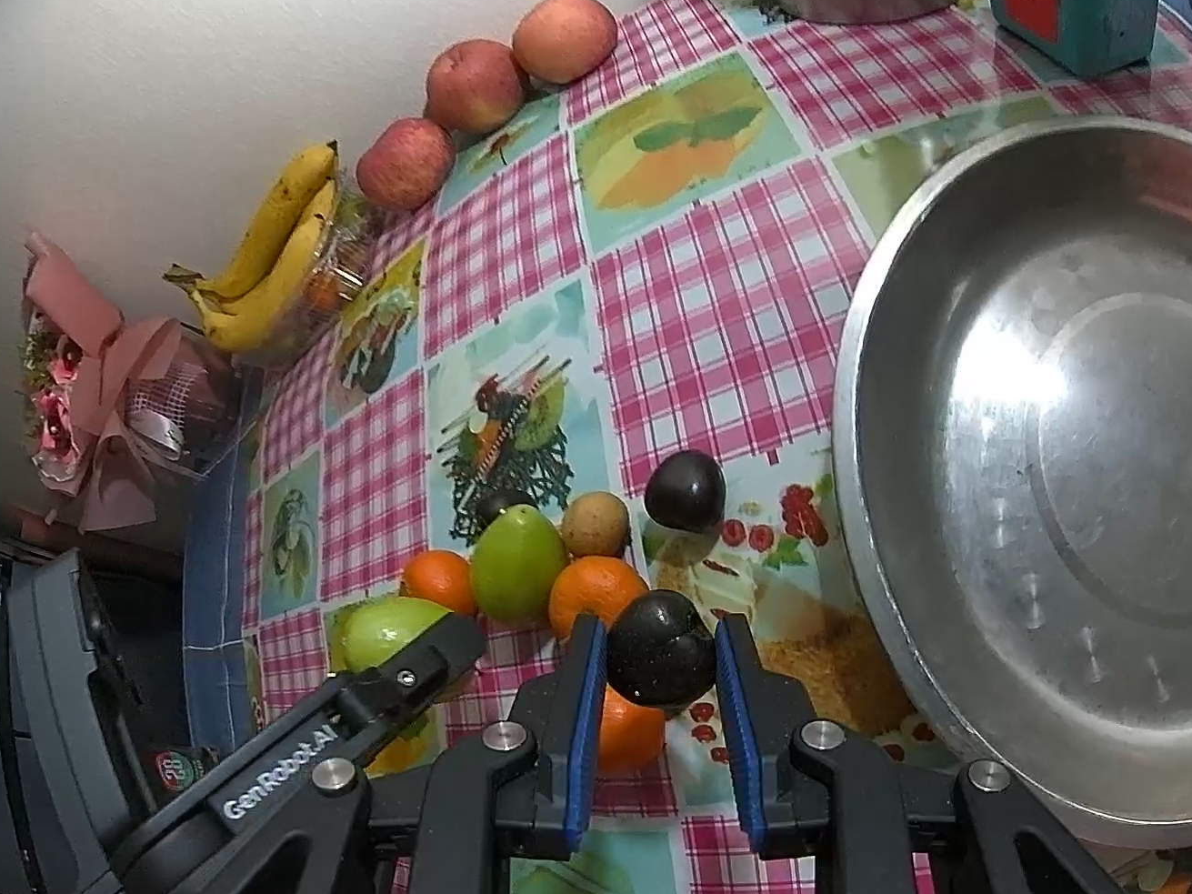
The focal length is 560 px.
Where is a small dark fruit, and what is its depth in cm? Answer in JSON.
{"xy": [684, 488], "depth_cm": 18.7}
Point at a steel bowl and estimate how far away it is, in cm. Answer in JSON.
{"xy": [1108, 431], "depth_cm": 13.8}
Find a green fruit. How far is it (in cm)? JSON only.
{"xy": [517, 558], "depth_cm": 19.7}
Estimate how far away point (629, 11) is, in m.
0.314
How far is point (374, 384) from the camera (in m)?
0.340
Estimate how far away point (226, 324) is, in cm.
37.9
